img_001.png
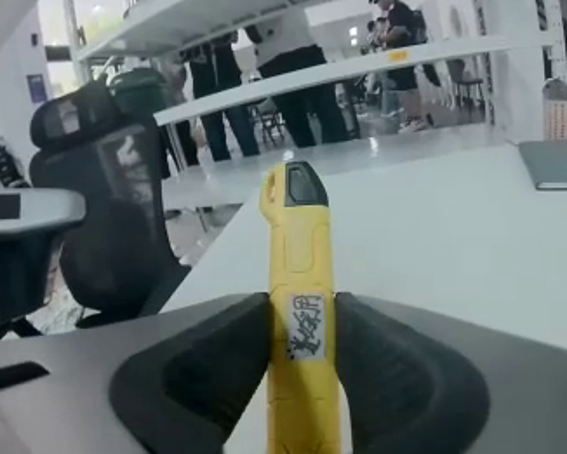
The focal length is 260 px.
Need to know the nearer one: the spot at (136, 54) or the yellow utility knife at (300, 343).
The yellow utility knife at (300, 343) sits closer.
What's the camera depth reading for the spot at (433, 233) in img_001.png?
32.6 centimetres from the camera.
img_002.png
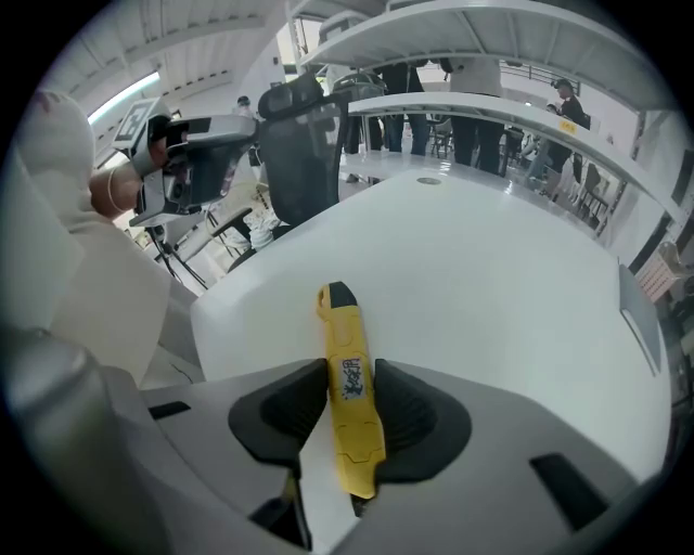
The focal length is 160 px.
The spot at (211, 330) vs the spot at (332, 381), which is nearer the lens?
The spot at (332, 381) is closer.
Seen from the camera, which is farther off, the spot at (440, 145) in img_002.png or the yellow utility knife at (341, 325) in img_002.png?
Looks like the spot at (440, 145) in img_002.png.
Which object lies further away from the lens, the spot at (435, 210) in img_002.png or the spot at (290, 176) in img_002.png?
That would be the spot at (290, 176) in img_002.png.
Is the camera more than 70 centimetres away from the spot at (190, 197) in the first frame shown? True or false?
true
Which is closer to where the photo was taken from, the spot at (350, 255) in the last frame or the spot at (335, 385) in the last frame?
Going with the spot at (335, 385) in the last frame.
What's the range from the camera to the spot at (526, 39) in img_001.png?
That's 50.2 centimetres.
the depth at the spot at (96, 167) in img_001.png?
Approximately 70.7 centimetres.
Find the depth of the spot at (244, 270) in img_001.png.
About 38.0 centimetres from the camera.
